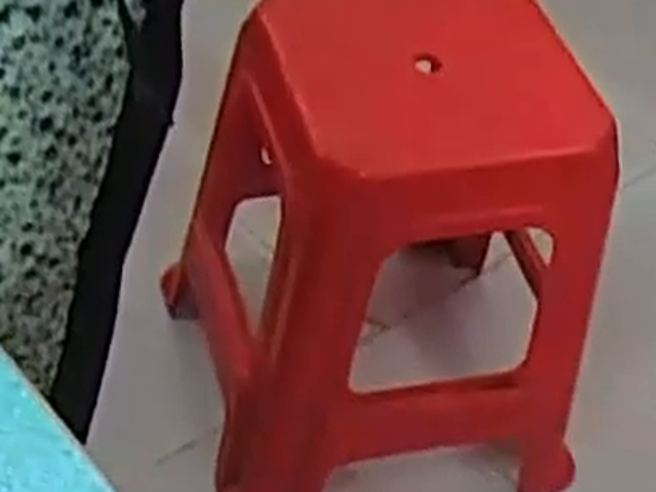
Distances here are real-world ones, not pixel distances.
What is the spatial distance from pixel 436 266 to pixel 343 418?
33.6 centimetres

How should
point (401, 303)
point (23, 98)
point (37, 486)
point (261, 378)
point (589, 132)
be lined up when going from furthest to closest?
1. point (401, 303)
2. point (261, 378)
3. point (589, 132)
4. point (23, 98)
5. point (37, 486)

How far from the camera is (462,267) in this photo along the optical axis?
1.536m

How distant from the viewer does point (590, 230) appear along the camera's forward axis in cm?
120.0

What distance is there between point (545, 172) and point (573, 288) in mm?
186

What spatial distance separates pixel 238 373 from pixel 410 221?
11.74 inches

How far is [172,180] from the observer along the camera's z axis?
1.585 meters

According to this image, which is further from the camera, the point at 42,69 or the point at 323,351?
the point at 323,351

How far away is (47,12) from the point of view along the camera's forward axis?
55.3 centimetres

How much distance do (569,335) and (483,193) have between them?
245 mm

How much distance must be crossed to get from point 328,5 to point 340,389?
0.359m

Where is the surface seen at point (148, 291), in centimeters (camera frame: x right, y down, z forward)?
(-23.2, 6.0, 163.7)

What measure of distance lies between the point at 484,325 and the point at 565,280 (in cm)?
31.0

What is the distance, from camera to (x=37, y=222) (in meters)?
0.610

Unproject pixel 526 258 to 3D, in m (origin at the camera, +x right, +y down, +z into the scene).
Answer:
(0.197, 0.012, 1.299)

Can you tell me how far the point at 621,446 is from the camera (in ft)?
5.370

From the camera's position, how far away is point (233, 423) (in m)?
1.326

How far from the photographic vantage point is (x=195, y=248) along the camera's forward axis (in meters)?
1.368

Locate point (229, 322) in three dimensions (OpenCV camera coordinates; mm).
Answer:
(-102, 79, 1318)

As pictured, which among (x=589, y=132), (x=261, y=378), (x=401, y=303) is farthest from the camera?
(x=401, y=303)

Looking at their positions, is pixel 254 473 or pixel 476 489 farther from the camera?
pixel 476 489

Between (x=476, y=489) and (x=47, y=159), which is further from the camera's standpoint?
(x=476, y=489)

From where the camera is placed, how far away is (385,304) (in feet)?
4.955
